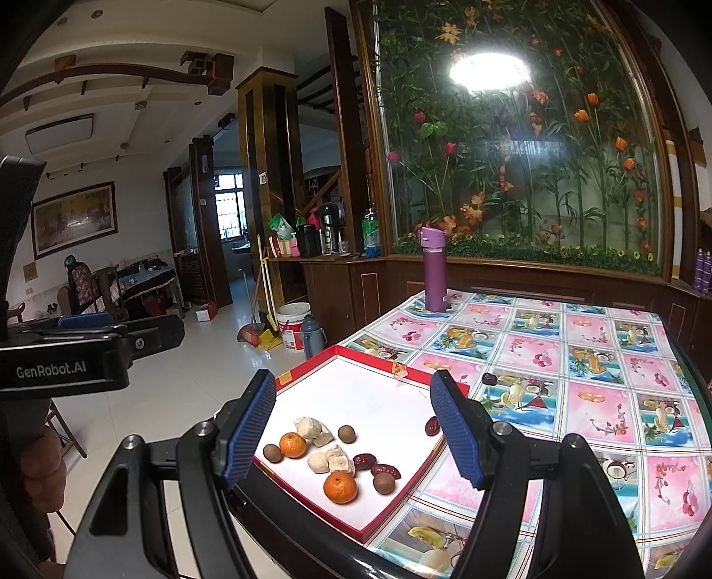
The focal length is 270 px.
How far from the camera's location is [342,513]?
0.696ft

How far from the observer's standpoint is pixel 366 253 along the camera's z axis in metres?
1.74

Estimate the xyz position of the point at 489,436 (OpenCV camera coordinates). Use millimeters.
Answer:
(44, 43, 73)

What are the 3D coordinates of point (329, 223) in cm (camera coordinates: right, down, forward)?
(-17.2, -58.4, 200.3)

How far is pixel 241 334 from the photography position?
95.04 inches

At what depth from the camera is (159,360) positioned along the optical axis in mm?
2090

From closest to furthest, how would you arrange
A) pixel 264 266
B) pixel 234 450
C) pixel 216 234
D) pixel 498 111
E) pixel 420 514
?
pixel 234 450, pixel 420 514, pixel 498 111, pixel 264 266, pixel 216 234

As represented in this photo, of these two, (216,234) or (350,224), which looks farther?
(216,234)

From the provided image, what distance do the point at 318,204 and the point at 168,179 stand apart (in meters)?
3.52

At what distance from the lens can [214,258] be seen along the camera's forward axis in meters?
3.41

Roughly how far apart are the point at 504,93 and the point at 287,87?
1920 mm

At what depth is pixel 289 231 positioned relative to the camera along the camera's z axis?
2039 mm

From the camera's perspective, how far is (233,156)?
462.5cm

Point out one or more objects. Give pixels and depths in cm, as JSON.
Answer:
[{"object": "table", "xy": [579, 356], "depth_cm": 39.2}, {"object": "purple bottle", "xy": [434, 269], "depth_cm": 68.4}]

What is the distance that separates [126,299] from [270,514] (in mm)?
3582

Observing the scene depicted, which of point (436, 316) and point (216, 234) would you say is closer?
point (436, 316)

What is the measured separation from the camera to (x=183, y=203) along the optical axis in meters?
3.71

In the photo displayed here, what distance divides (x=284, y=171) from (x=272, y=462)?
2.36m
